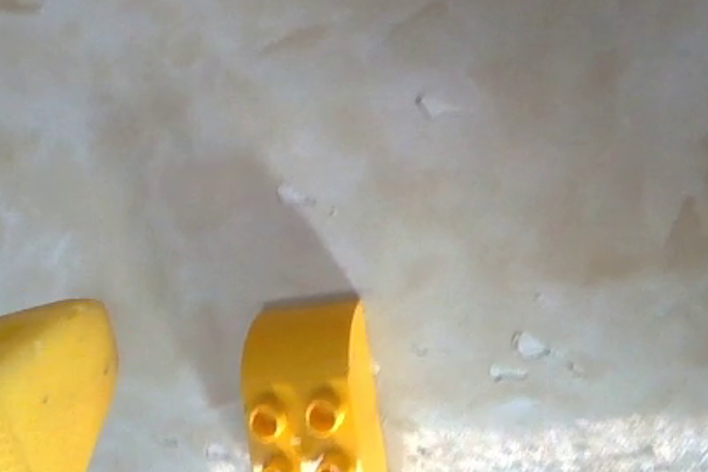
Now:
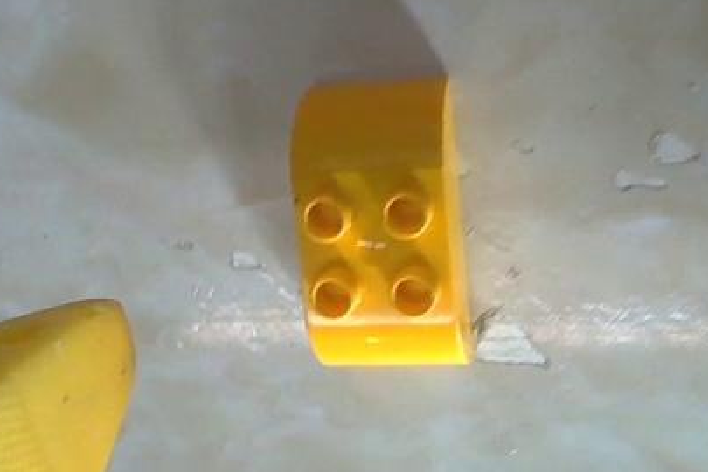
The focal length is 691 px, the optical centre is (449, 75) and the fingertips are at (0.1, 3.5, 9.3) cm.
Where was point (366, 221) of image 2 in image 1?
[295, 422]
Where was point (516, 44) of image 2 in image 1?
[408, 272]
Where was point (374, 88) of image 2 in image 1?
[305, 312]
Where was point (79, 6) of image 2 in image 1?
[91, 257]
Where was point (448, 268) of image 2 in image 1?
[357, 456]
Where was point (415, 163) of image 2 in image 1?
[330, 374]
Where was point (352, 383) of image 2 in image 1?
out of view
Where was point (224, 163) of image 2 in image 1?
[199, 374]
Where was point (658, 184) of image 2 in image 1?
[521, 374]
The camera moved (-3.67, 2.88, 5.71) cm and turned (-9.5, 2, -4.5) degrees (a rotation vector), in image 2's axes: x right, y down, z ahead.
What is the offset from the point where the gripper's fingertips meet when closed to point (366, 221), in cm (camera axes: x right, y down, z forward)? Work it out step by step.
Same point in image 1: (295, 422)
Lens distortion: small
Without the rotation = (295, 422) rotated by (9.5, -2, 4.5) degrees = (259, 278)
Disparity in x = 259 - 366 = -107 px
Pixels from centre = 259 - 449 = -190 px
Depth = (focal length · move right - pixels from centre · move ahead) / disparity = (691 · (-3.67) - (-190) · 5.71) / (-107) = (-2535.97 - (-1084.9)) / (-107) = -1451.07 / (-107) = 13.6 cm
Right of the camera = (x - centre x) · depth / focal length = (366 - 449) · 13.6 / 691 = -1.6 cm
Down from the camera = (y - centre y) · depth / focal length = (221 - 75) · 13.6 / 691 = 2.9 cm
Offset = (right, down, depth) - fingertips = (-1.6, 2.9, 13.6) - (0.1, 3.5, 9.3) = (-1.7, -0.6, 4.3) cm
Would closing now pinch that exact spot? no
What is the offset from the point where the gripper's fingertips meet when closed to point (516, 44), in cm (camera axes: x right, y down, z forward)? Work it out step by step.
Same point in image 1: (408, 272)
Lens distortion: small
Without the rotation = (408, 272) rotated by (9.5, -2, 4.5) degrees = (375, 149)
Disparity in x = 375 - 516 = -141 px
Pixels from centre = 375 - 449 = -74 px
Depth = (focal length · move right - pixels from centre · move ahead) / disparity = (691 · (-3.67) - (-74) · 5.71) / (-141) = (-2535.97 - (-422.54)) / (-141) = -2113.43 / (-141) = 15.0 cm
Right of the camera = (x - centre x) · depth / focal length = (516 - 449) · 15.0 / 691 = 1.5 cm
Down from the camera = (y - centre y) · depth / focal length = (44 - 75) · 15.0 / 691 = -0.7 cm
Offset = (right, down, depth) - fingertips = (1.5, -0.7, 15.0) - (0.1, 3.5, 9.3) = (1.4, -4.2, 5.7) cm
Would closing now pinch that exact spot? no
